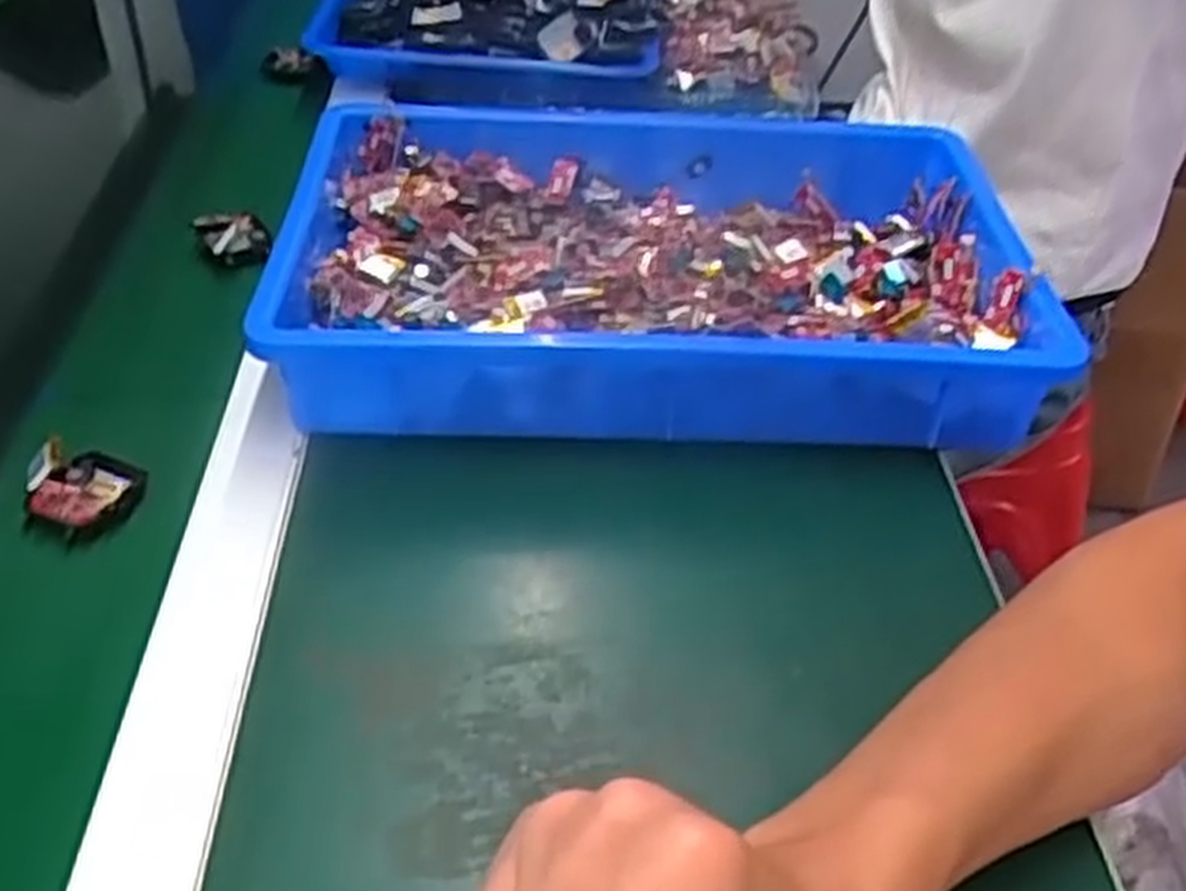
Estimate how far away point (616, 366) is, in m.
0.601
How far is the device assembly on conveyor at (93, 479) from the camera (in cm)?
52.0
